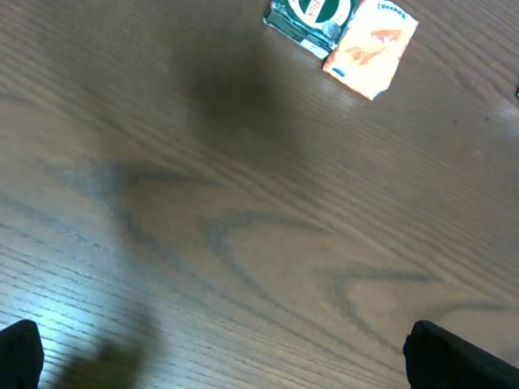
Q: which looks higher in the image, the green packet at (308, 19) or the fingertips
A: The green packet at (308, 19) is higher in the image.
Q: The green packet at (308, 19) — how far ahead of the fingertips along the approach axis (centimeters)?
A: About 25.6 centimeters.
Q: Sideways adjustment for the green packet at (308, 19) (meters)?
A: About 0.069 meters to the right.
